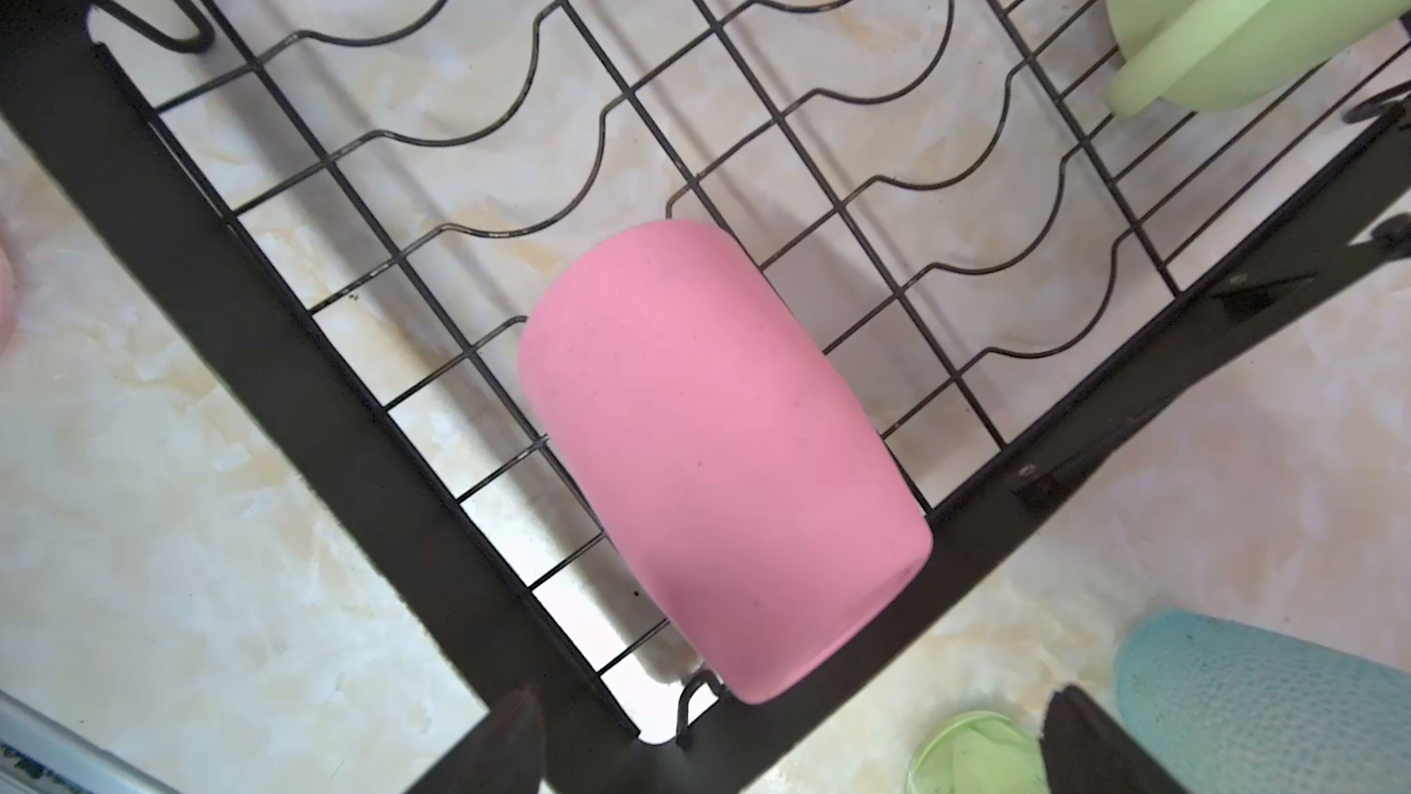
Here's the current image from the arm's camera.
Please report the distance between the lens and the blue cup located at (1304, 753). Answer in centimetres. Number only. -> 16.2
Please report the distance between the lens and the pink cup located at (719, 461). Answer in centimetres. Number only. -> 13.0
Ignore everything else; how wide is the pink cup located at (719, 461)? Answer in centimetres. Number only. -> 6.8
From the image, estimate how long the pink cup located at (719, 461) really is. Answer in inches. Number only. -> 4.2
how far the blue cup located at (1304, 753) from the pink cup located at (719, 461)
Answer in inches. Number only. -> 7.2
